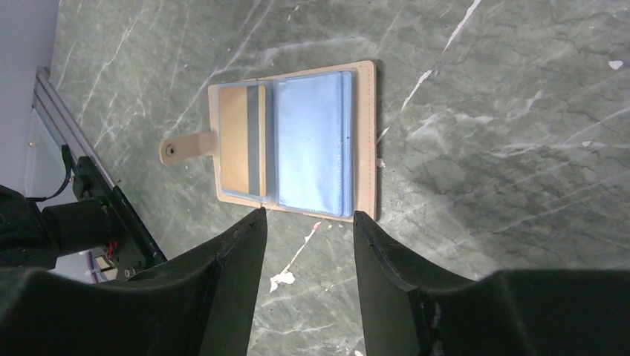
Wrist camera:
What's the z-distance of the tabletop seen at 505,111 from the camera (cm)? ~16.6 centimeters
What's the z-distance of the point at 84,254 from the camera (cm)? ~49.0 centimeters
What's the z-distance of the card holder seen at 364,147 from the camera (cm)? ~20.7 centimeters
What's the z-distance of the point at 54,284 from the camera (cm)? ~3.5 centimeters
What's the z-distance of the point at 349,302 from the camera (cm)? ~23.5 centimeters
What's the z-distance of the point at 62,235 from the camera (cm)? ~36.4 centimeters
